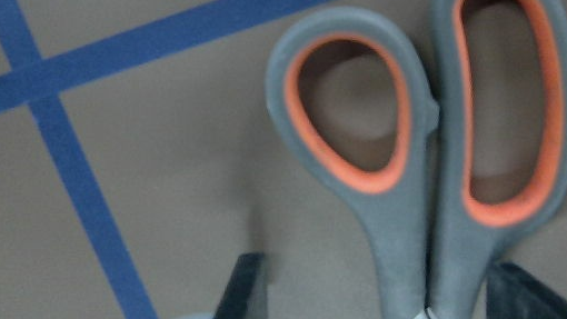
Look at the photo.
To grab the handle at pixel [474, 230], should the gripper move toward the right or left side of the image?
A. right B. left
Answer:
A. right
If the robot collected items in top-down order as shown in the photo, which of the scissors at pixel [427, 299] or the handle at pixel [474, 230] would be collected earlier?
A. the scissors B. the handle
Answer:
B. the handle
